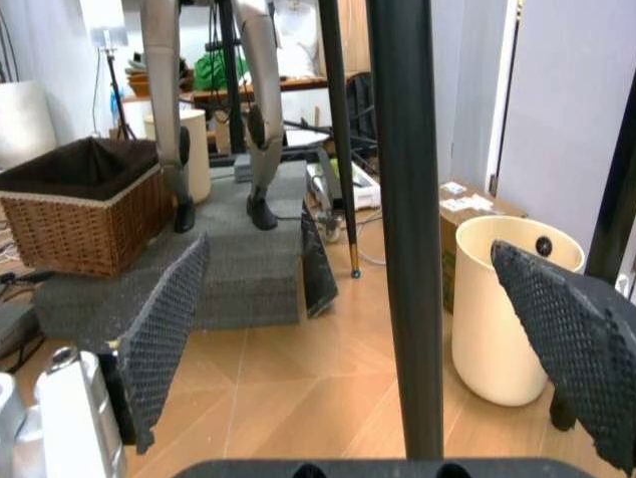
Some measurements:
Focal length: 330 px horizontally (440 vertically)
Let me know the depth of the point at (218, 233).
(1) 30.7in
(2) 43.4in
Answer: 2
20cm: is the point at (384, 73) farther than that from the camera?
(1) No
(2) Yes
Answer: 2
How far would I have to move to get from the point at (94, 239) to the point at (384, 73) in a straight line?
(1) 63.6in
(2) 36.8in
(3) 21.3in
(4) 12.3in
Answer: 2
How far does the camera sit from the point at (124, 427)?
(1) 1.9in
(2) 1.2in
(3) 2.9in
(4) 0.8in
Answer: 3
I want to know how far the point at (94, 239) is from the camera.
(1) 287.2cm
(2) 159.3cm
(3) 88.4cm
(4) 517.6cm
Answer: 3
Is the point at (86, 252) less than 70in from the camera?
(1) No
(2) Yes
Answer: 2
